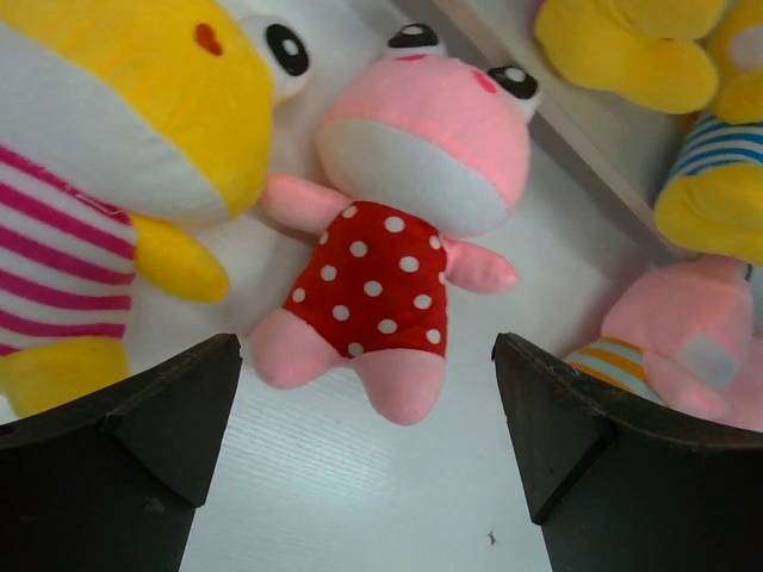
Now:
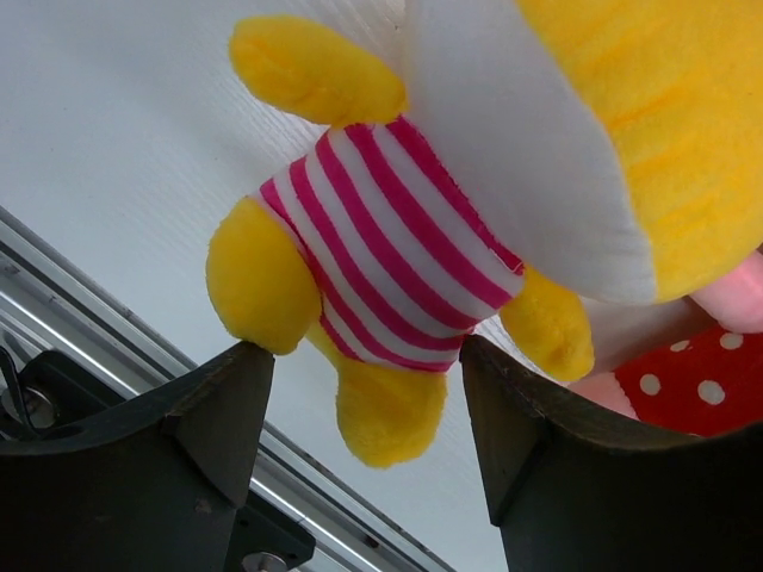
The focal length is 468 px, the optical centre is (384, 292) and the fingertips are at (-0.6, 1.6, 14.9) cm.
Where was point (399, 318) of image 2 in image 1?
[50, 290]
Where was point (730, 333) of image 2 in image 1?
[322, 234]
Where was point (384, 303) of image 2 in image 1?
[25, 282]
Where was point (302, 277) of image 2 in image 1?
out of view
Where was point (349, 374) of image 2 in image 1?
[15, 369]
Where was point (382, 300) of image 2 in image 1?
[22, 281]
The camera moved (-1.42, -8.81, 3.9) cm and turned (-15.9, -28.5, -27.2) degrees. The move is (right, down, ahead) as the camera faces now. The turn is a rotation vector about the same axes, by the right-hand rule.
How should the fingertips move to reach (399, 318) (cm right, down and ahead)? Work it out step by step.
Match in image 1: (50, 290)
Lens distortion: small
Without the rotation = (50, 290) rotated by (15.9, 28.5, 27.2) degrees = (369, 84)
Parallax in y = 84 - 318 = -234 px
Pixels from centre = 84 - 292 = -208 px
Depth = (focal length * move down - pixels from centre * move ahead) / parallax = (468 * (-8.81) - (-208) * 3.9) / (-234) = (-4123.08 - (-811.2)) / (-234) = -3311.88 / (-234) = 14.2 cm
Right of the camera = (x - centre x) * depth / focal length = (399 - 384) * 14.2 / 468 = 0.5 cm
Down from the camera = (y - centre y) * depth / focal length = (318 - 292) * 14.2 / 468 = 0.8 cm
From the fingertips = (right, down, depth) - fingertips = (0.5, 0.8, 14.2) - (-0.6, 1.6, 14.9) = (1.1, -0.8, -0.7) cm
Would closing now pinch that exact spot? maybe
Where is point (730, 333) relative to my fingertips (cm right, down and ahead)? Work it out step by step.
Match in image 1: (322, 234)
Lens distortion: small
Without the rotation = (322, 234) rotated by (15.9, 28.5, 27.2) degrees = (636, 120)
Parallax in y = 120 - 333 = -213 px
Pixels from centre = 120 - 292 = -172 px
Depth = (focal length * move down - pixels from centre * move ahead) / parallax = (468 * (-8.81) - (-172) * 3.9) / (-213) = (-4123.08 - (-670.8)) / (-213) = -3452.28 / (-213) = 16.2 cm
Right of the camera = (x - centre x) * depth / focal length = (730 - 384) * 16.2 / 468 = 12.0 cm
Down from the camera = (y - centre y) * depth / focal length = (333 - 292) * 16.2 / 468 = 1.4 cm
From the fingertips = (right, down, depth) - fingertips = (12.0, 1.4, 16.2) - (-0.6, 1.6, 14.9) = (12.6, -0.2, 1.3) cm
Would closing now pinch that exact spot? no
